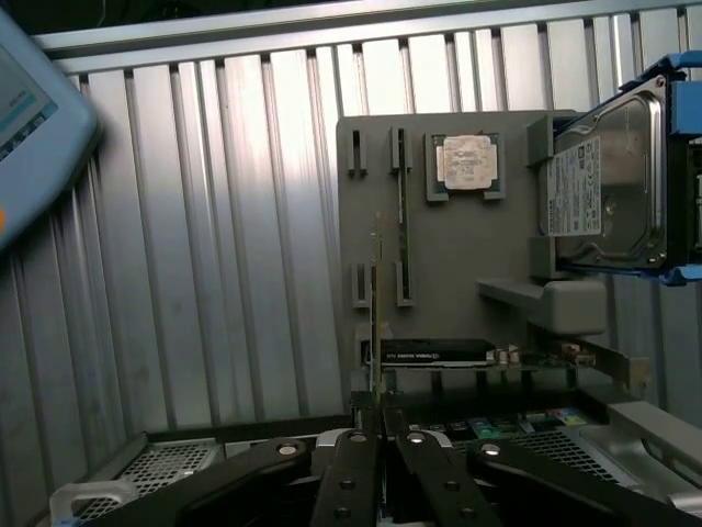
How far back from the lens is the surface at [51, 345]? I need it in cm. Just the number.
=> 38.1
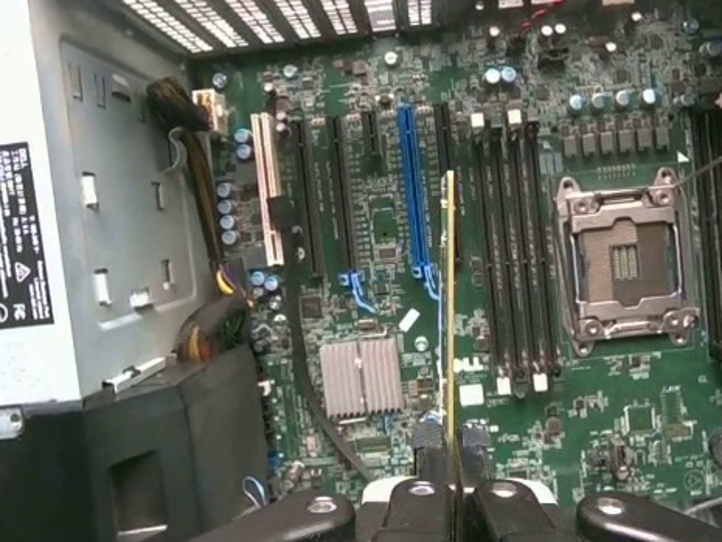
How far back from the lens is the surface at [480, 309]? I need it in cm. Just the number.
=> 35.1
